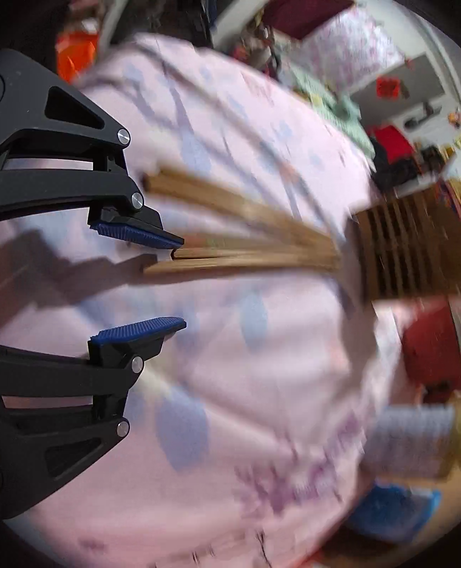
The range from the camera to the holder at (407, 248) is eight inches.
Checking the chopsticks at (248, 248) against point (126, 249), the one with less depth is point (126, 249).
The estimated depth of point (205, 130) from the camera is seven inches.
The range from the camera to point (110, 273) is four inches.
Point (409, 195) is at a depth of eight inches.
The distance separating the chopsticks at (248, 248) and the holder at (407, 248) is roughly eight inches.
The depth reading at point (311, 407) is seven inches.
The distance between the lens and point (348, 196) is twelve inches.
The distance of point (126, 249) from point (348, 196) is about thirteen inches.
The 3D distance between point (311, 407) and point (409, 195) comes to eleven inches.
